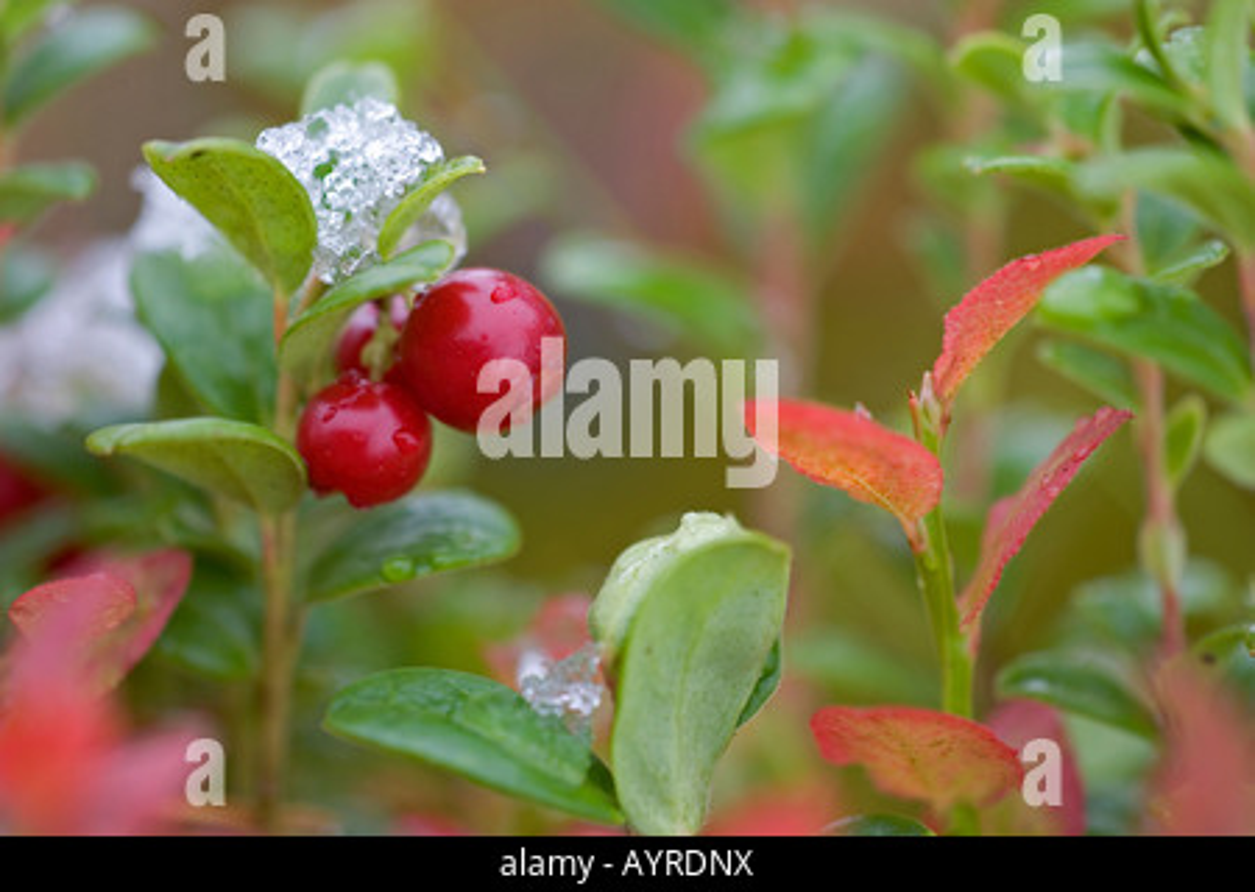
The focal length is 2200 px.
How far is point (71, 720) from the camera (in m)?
0.085
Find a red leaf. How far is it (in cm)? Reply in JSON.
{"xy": [1033, 508], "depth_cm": 10.2}
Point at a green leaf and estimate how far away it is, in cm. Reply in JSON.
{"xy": [684, 659], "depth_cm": 9.8}
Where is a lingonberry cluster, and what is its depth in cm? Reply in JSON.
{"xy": [419, 380], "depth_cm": 10.8}
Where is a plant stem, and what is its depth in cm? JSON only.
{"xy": [280, 603], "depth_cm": 12.0}
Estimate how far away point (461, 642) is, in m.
0.163
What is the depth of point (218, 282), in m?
0.122
